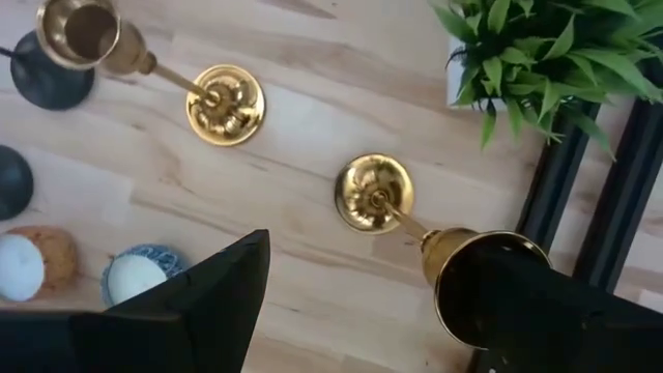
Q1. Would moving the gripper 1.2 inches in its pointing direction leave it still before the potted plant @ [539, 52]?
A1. Yes

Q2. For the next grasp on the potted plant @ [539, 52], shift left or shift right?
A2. Right

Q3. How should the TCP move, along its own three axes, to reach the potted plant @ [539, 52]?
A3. Right 3.3 inches, up 2.4 inches, forward 2.7 inches

